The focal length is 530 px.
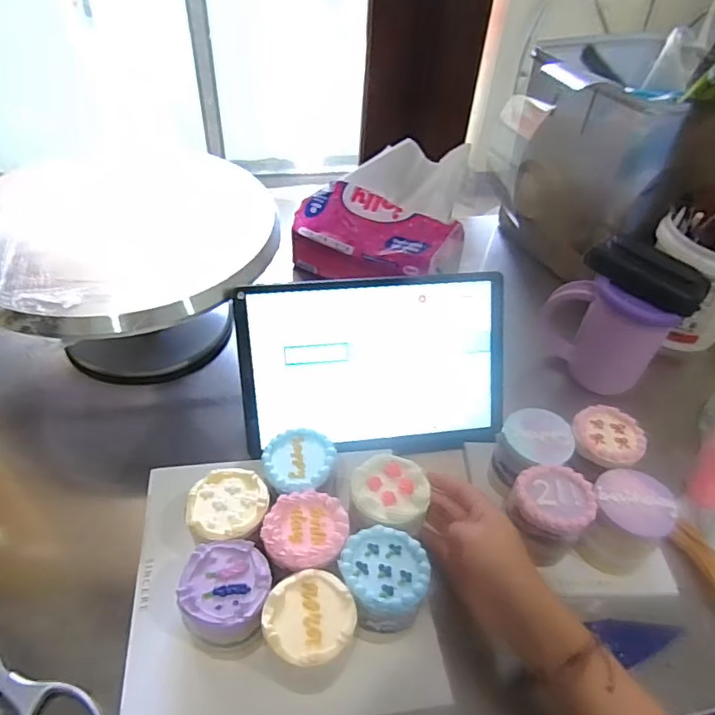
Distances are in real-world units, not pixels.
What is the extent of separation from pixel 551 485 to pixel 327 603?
192mm

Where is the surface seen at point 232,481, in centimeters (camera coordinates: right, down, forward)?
(-9.3, 9.3, 38.4)

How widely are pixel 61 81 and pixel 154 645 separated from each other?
2281 mm

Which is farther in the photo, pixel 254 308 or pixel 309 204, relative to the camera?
pixel 309 204

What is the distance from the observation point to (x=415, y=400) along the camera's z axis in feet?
1.634

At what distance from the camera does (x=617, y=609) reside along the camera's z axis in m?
0.431

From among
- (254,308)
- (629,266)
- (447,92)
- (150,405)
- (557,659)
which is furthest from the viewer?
(447,92)

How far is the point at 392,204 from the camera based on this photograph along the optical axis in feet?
2.060

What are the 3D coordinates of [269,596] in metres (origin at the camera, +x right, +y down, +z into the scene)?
(-0.055, 0.150, 0.315)

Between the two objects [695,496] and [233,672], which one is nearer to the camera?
[233,672]

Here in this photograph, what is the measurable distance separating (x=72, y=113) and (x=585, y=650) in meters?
2.455

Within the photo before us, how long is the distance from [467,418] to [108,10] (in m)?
2.145

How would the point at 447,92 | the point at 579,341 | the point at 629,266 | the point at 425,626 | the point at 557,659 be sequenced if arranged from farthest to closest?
the point at 447,92 → the point at 579,341 → the point at 629,266 → the point at 425,626 → the point at 557,659

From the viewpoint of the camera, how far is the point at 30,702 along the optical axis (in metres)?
0.313

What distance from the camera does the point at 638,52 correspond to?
0.740m

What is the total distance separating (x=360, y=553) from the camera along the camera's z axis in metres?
0.343

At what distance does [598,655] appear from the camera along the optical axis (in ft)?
0.957

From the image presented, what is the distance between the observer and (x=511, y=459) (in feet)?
1.406

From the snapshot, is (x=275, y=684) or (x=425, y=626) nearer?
(x=275, y=684)

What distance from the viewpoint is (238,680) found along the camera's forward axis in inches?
12.92

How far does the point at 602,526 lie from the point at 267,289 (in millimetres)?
328

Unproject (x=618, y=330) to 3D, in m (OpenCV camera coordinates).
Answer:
(0.261, -0.023, 0.538)
